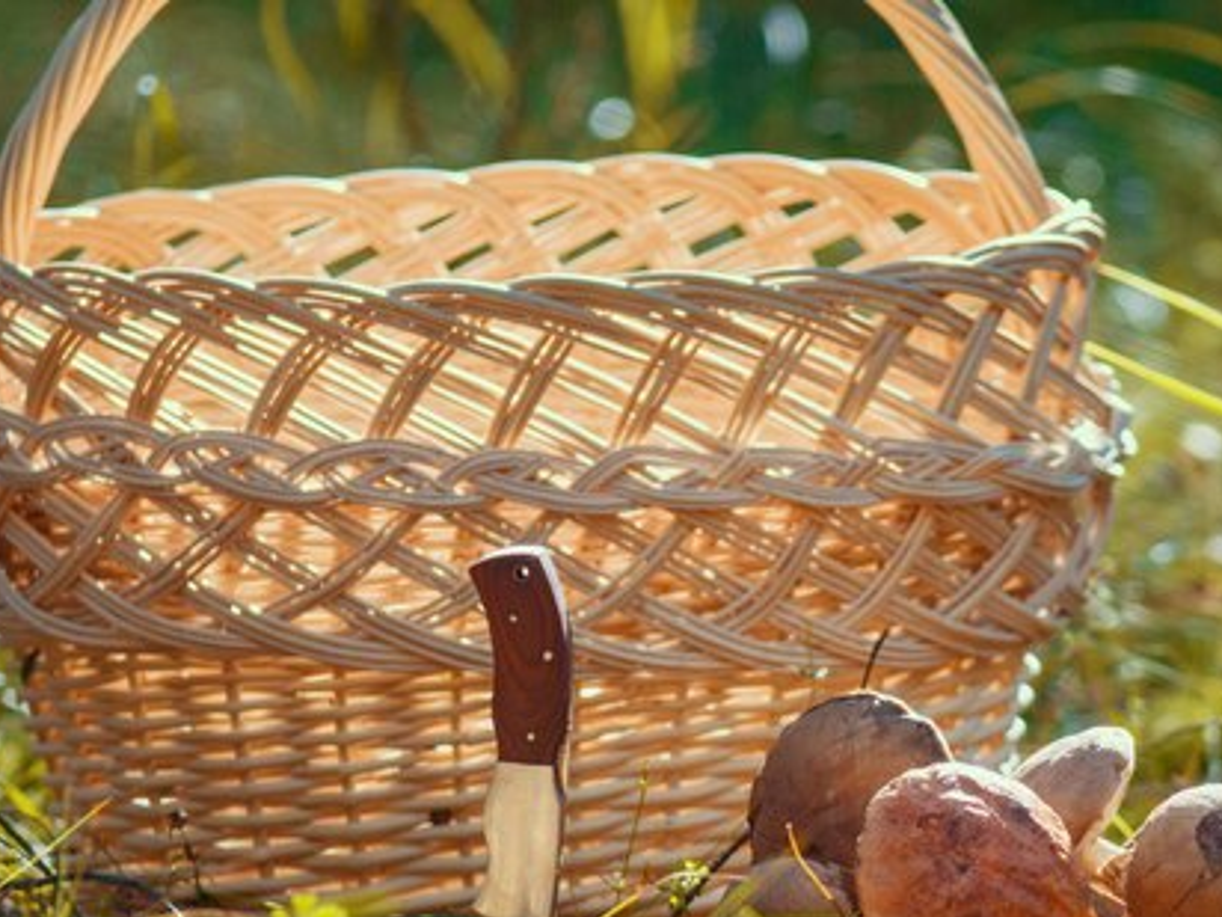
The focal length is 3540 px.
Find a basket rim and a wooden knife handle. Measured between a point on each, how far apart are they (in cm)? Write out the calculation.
Basket rim: at (1048, 232), depth ≈ 125.1 cm
Wooden knife handle: at (526, 654), depth ≈ 105.2 cm
Gap in the image plane ≈ 22.4 cm
Depth gap = 125.1 - 105.2 = 19.9 cm
Total distance = √(gap in the image plane² + depth gap²) = √(22.4² + 19.9²) = 30.0 cm
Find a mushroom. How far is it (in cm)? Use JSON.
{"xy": [965, 888], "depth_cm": 104.9}
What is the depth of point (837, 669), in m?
1.218
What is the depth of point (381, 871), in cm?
120.7
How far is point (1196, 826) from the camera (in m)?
1.073
